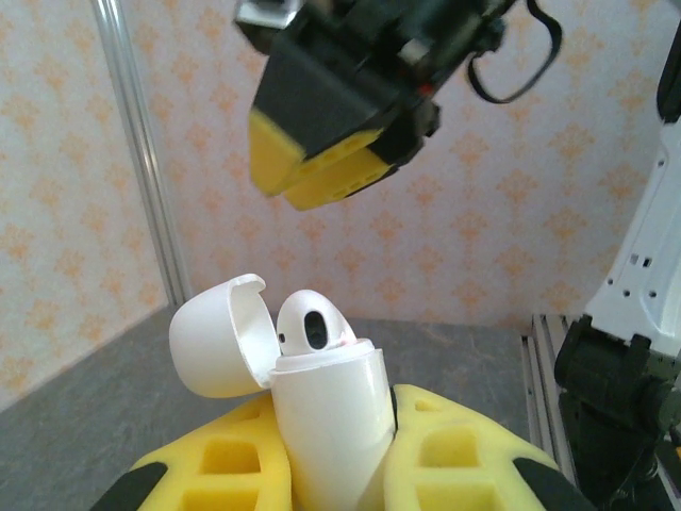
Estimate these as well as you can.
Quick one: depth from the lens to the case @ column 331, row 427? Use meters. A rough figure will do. Close to 0.06 meters.
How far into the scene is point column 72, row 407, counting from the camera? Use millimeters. Somewhere near 589 millimeters.
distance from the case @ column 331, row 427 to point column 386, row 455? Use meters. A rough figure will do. About 0.01 meters.
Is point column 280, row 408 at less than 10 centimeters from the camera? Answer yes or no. Yes
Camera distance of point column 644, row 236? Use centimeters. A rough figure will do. Looks like 34 centimeters.
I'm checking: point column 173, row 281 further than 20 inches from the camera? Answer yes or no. Yes
